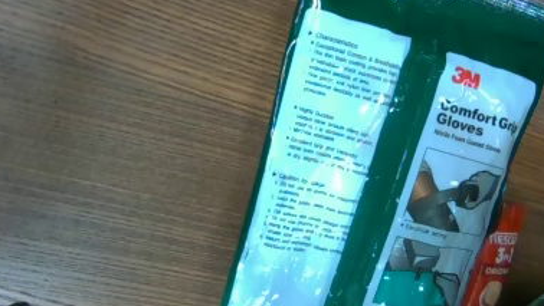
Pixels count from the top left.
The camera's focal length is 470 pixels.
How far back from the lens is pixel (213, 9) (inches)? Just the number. 9.0
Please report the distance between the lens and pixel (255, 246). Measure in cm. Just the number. 23.2
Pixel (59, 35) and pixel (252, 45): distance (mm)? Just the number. 91
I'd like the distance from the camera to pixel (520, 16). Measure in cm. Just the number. 23.5
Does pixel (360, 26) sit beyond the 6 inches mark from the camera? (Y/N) Y
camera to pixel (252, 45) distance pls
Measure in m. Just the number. 0.232
